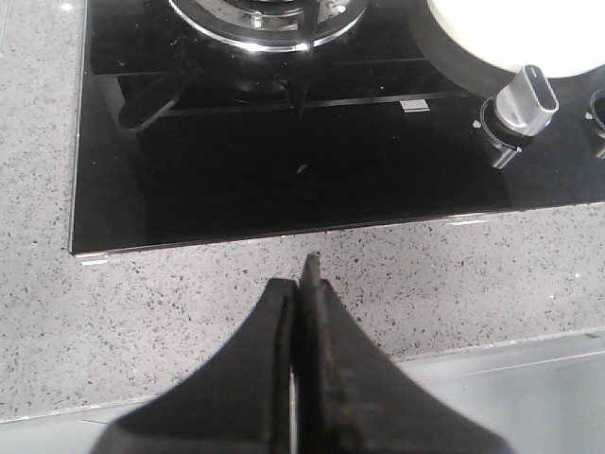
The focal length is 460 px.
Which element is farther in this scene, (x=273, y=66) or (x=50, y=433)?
(x=273, y=66)

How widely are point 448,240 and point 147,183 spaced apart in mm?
202

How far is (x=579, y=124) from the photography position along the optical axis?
1.180ft

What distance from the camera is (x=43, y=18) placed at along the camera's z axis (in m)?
0.365

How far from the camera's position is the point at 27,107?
0.326m

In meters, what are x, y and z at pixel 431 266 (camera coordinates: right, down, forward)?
(0.083, 0.039, 0.299)

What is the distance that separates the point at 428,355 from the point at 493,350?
4.1 centimetres

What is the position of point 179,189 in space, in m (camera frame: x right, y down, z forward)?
(-0.081, -0.011, 0.304)

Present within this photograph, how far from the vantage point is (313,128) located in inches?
13.24

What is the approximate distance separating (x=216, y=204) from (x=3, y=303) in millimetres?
131

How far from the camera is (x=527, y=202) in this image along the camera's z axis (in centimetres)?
32.4

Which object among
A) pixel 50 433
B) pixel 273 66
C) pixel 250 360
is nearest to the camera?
pixel 250 360

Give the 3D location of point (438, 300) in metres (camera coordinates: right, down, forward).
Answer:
(0.084, 0.059, 0.290)

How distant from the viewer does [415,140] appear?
33.9 centimetres

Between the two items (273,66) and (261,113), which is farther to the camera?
(273,66)

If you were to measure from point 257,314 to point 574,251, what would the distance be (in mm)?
286

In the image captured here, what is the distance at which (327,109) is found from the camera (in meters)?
0.346

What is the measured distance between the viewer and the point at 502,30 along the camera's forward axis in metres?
0.372

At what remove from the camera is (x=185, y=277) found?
280mm

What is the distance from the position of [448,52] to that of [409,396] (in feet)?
1.198

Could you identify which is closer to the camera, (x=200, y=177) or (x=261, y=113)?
(x=200, y=177)

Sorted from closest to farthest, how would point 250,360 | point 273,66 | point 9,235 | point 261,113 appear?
1. point 250,360
2. point 9,235
3. point 261,113
4. point 273,66

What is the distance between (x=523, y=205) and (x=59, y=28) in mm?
369
